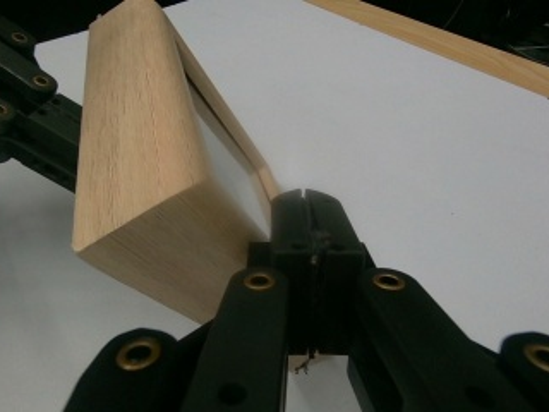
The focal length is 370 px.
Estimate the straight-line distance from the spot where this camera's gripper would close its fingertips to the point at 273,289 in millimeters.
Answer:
47

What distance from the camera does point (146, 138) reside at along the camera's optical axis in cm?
7.8

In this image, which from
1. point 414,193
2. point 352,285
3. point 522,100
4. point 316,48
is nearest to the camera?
point 352,285

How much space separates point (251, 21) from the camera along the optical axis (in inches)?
16.79

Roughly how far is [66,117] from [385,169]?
190mm

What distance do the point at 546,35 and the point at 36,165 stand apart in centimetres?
218.5

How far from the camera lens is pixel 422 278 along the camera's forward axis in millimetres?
193

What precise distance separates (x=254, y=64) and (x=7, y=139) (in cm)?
27.4

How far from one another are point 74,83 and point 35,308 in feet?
0.774

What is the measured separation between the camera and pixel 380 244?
0.685ft

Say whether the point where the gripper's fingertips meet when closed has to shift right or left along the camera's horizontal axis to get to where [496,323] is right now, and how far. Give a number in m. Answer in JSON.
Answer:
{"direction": "right", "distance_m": 0.098}

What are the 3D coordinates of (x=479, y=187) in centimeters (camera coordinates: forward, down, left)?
(23.6, -1.1, -12.8)

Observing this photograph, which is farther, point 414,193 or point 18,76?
point 414,193

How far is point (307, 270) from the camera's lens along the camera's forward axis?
7.6cm

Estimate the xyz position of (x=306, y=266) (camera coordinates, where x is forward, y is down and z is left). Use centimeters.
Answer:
(7.6, 1.2, -0.6)

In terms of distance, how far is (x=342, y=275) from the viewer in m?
0.076

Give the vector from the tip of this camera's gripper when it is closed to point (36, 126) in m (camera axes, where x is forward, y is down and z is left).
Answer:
(0.007, -0.033, 0.084)

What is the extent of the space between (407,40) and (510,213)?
283 mm

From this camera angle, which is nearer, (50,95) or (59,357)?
(50,95)

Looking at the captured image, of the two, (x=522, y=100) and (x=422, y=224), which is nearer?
(x=422, y=224)

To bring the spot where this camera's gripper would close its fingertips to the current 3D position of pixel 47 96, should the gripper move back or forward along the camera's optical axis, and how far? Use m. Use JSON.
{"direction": "forward", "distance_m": 0.019}

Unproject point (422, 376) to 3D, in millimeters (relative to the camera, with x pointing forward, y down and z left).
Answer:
(49, 22, -19)

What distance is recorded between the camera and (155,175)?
7.1 centimetres

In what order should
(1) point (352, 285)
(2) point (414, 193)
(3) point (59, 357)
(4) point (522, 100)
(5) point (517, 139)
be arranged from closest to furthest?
(1) point (352, 285) → (3) point (59, 357) → (2) point (414, 193) → (5) point (517, 139) → (4) point (522, 100)

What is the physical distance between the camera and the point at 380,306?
6.4 cm

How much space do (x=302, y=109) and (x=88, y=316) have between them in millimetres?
212

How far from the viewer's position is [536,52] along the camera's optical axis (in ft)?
5.375
